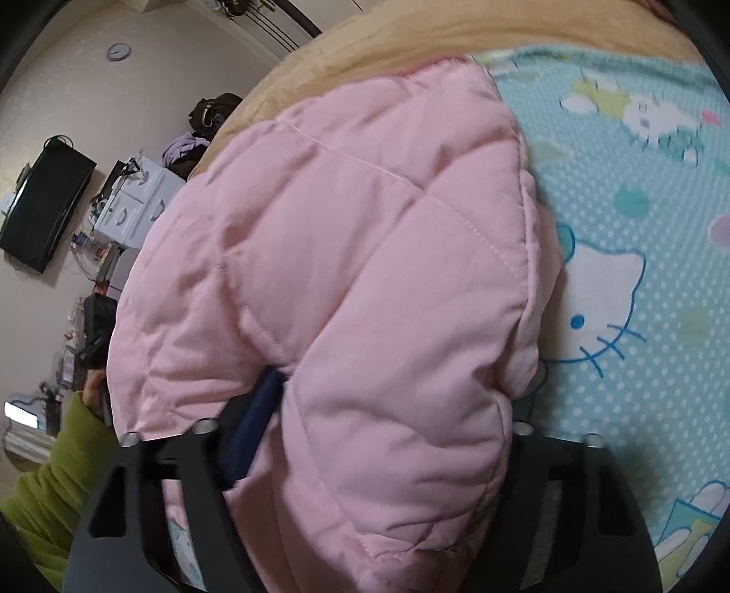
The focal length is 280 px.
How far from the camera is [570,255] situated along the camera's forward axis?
0.348ft

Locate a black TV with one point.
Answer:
(46, 205)

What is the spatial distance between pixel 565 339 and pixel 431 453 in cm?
8.2

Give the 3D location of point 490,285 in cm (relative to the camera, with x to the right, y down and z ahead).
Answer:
(3.3, -0.4, 6.7)

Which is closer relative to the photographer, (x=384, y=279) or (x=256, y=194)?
(x=384, y=279)

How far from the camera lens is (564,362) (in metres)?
0.094

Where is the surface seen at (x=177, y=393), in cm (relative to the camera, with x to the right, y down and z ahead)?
(-8.1, 4.1, 9.8)

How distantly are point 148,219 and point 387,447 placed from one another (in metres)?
1.803

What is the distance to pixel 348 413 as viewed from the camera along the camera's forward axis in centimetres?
7.2

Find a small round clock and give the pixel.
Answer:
(119, 51)

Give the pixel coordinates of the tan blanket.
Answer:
(410, 36)

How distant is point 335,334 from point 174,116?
2601 mm

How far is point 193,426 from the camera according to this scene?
69 millimetres

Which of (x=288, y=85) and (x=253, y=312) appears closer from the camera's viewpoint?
(x=253, y=312)

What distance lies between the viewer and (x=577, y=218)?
108mm

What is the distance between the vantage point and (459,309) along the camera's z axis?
67 millimetres

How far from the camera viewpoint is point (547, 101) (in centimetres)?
13.4

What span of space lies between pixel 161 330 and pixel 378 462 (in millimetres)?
112

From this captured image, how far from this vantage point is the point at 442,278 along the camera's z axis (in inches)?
2.83

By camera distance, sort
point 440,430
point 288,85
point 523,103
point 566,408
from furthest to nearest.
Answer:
point 288,85, point 523,103, point 566,408, point 440,430
